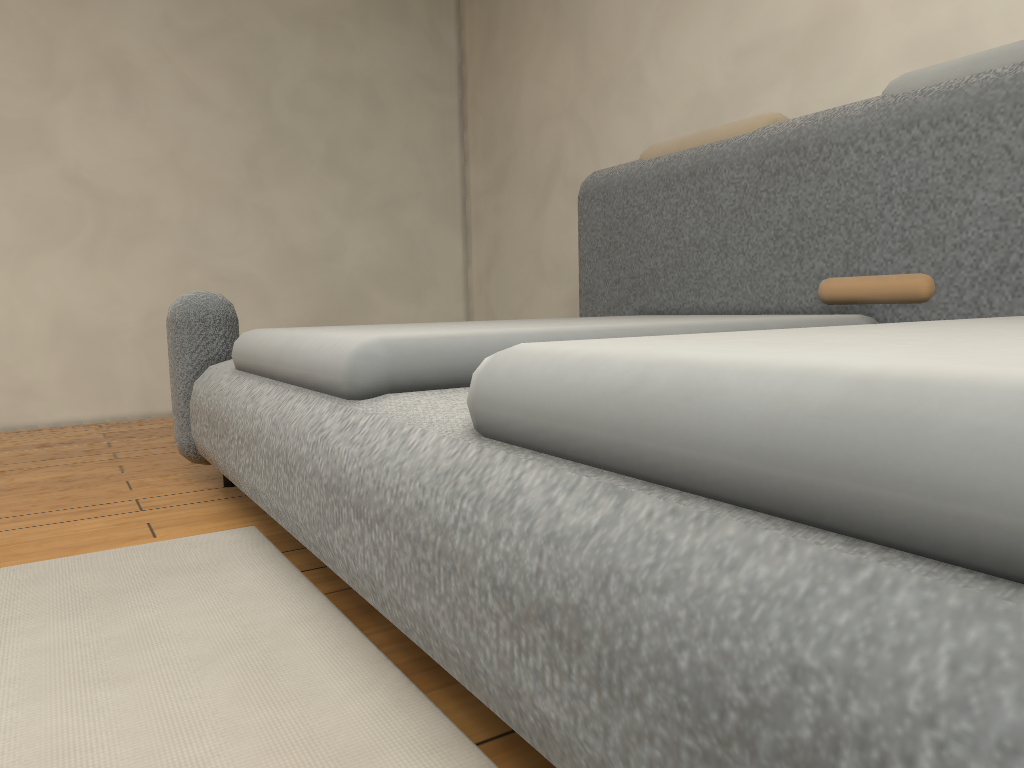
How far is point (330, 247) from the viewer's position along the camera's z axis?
13.386ft

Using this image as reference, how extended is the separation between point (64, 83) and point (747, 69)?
115.65 inches

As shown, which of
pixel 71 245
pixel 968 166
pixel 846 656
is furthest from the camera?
pixel 71 245

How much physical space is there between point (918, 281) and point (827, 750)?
1.612m

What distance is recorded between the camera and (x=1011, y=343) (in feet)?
2.107

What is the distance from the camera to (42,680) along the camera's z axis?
3.324ft

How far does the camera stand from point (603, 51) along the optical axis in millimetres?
3322

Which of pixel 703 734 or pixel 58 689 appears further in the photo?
pixel 58 689

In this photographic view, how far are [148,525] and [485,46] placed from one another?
3.298m

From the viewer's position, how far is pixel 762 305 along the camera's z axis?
7.040ft

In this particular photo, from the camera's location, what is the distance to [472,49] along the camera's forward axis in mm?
4285

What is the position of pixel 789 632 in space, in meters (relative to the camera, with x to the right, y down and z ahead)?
(0.157, 0.141, 0.429)

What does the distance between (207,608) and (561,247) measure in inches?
108.77

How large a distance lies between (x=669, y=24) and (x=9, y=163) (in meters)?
2.871

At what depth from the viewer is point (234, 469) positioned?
1653mm

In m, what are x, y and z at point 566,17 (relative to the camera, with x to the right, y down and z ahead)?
(0.254, -1.710, 3.528)

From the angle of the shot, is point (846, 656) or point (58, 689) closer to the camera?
point (846, 656)

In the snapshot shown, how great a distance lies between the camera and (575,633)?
577 mm

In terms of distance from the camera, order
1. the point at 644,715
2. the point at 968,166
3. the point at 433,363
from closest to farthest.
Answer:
the point at 644,715, the point at 433,363, the point at 968,166

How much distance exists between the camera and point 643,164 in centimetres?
255.7

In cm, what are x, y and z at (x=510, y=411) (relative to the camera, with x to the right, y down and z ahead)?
(-0.2, 2.8, 76.0)

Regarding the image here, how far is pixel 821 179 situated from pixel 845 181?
71 millimetres

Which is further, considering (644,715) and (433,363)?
(433,363)
